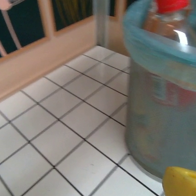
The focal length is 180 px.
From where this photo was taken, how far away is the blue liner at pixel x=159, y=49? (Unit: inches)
7.0 in.
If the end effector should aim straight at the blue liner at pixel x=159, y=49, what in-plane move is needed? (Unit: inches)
Right by 3.2 in, then up by 1.8 in.
